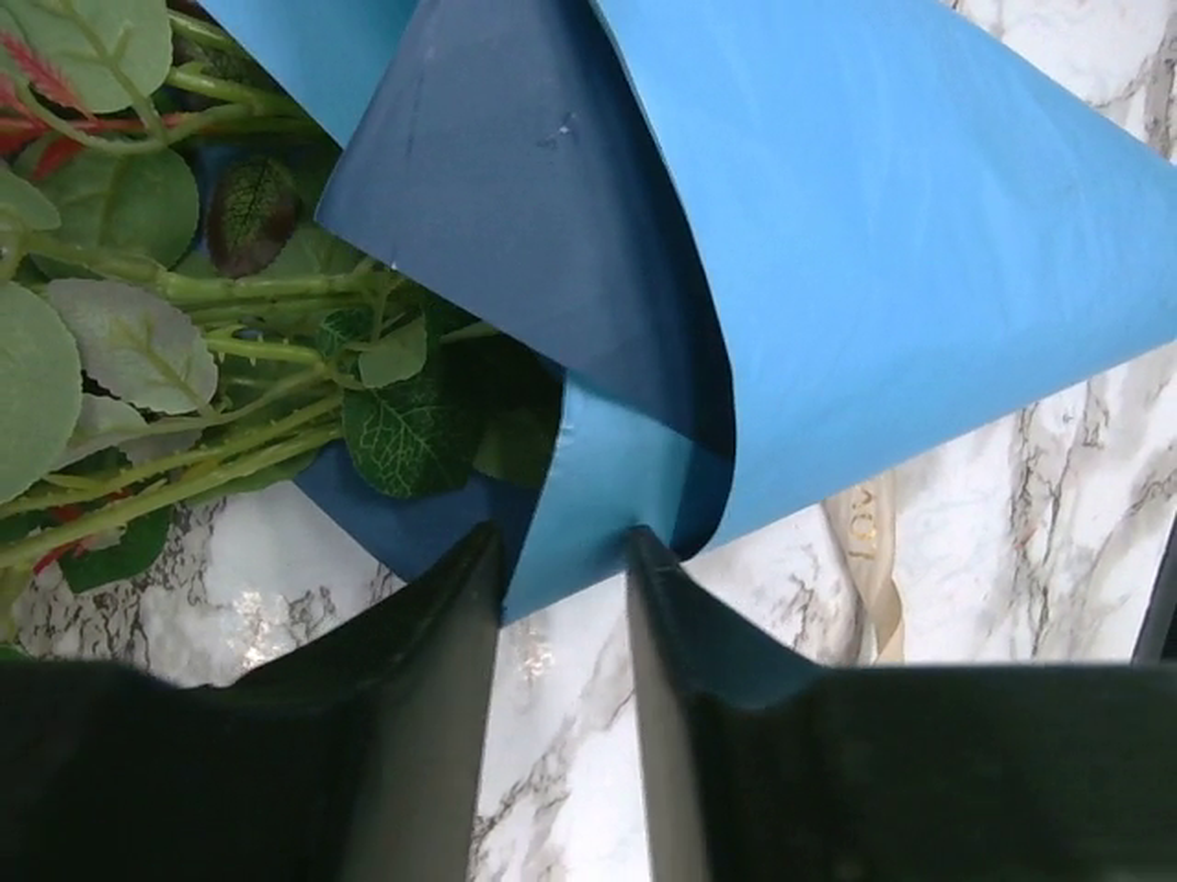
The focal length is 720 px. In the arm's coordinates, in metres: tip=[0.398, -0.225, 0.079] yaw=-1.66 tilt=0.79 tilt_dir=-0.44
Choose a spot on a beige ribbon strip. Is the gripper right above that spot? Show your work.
Beige ribbon strip: pixel (859, 513)
Going straight down, the gripper lands at: (562, 540)
Offset right in the picture: about 0.127 m
Offset up in the picture: about -0.019 m (measured parallel to the ground, though from here the point appears above the landing spot)
Picture right, in the arm's axes = (cos(yaw), sin(yaw)) = (cos(-1.66), sin(-1.66)) = (-0.089, -0.996)
Picture up, in the arm's axes = (-sin(yaw), cos(yaw)) = (0.996, -0.089)
Move = offset right * picture right + offset up * picture up = 0.127 * (-0.089, -0.996) + (-0.019) * (0.996, -0.089) = (-0.030, -0.125) m
Target = tip + move = (0.398, -0.225) + (-0.030, -0.125) = (0.368, -0.350) m
Length of the move = sqrt((-0.030)^2 + (-0.125)^2) = 0.129 m
Lined up (within 0.02 m)? 0.129 >= 0.02, so no
